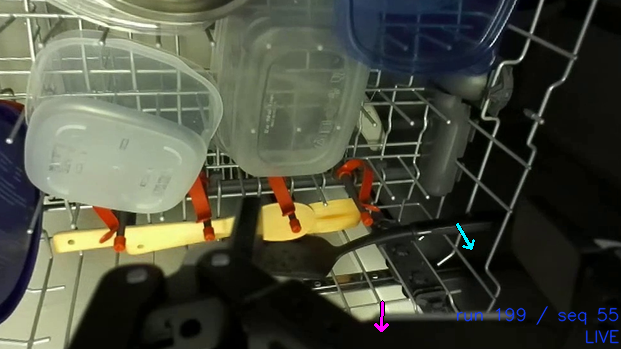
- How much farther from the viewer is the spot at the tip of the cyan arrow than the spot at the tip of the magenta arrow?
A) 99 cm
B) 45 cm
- B
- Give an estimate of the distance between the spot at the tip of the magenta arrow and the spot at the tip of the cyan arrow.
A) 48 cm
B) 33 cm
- A
